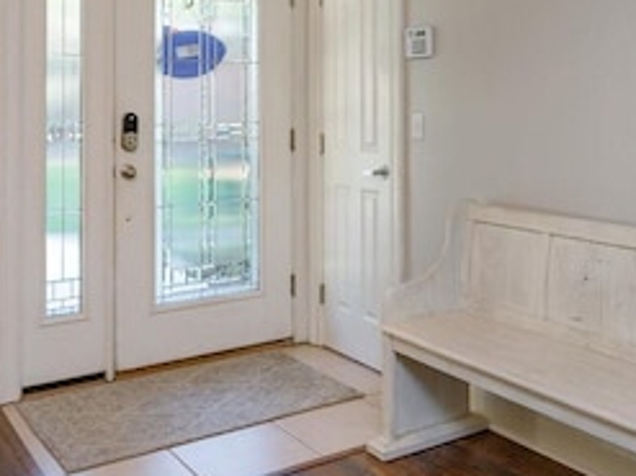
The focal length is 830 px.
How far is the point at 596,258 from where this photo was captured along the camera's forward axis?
2587mm

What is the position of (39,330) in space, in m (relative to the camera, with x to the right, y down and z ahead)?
(-1.17, 0.37, 3.76)

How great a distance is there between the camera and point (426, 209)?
3.48m

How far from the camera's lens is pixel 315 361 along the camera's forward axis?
4.06m

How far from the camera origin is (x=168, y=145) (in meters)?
3.91

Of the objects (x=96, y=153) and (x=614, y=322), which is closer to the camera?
(x=614, y=322)

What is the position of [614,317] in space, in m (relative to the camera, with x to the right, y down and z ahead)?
(0.91, 0.24, 2.52)

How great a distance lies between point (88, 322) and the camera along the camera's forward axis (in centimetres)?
385

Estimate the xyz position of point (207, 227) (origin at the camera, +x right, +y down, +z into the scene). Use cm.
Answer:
(-52, -6, 408)

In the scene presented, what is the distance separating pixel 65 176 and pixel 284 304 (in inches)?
49.8

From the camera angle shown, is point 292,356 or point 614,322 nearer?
point 614,322

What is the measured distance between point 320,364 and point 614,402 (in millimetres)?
2020

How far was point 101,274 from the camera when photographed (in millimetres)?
3830

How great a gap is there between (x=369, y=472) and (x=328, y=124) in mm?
1798

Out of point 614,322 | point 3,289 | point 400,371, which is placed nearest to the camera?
point 614,322

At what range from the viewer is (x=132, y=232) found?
12.7 ft

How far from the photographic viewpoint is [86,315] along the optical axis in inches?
151

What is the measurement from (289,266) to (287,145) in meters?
0.62

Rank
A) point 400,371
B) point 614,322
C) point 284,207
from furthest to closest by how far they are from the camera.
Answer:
point 284,207, point 400,371, point 614,322

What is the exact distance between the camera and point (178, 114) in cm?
391

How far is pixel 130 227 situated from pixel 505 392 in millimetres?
2038

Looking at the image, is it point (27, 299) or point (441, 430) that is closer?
point (441, 430)

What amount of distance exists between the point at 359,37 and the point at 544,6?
1.18m
